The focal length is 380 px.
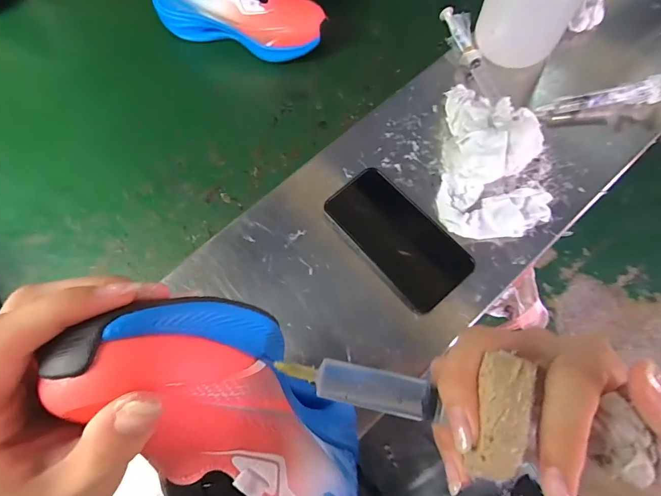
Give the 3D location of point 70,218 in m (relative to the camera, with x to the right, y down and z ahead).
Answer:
(-0.304, -0.035, 0.441)

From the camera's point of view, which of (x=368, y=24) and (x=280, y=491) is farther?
(x=368, y=24)

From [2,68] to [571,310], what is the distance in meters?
1.369

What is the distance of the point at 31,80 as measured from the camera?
52.4 centimetres

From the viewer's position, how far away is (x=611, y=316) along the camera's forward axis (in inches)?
42.72

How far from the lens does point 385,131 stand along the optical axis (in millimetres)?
423

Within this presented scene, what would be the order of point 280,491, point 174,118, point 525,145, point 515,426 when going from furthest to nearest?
point 174,118 > point 525,145 > point 280,491 > point 515,426

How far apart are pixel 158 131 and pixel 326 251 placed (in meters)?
0.284

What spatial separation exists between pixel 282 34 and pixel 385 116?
0.592 ft

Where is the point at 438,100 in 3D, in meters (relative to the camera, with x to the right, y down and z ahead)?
(0.124, -0.169, 0.432)

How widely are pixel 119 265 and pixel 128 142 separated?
0.164 metres

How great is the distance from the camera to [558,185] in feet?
1.269

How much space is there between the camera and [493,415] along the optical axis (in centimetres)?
13.5

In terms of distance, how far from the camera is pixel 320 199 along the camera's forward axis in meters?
0.400

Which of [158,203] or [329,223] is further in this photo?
[158,203]

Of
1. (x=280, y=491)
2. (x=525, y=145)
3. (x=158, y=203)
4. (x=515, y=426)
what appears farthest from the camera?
(x=158, y=203)

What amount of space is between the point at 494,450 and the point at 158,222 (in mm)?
409

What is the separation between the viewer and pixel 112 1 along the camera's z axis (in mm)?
599

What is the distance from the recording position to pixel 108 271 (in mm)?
419

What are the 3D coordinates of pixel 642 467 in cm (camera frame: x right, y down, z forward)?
(11.2, 7.8, 13.5)

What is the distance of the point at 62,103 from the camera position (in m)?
0.505

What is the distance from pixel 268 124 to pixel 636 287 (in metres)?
1.198
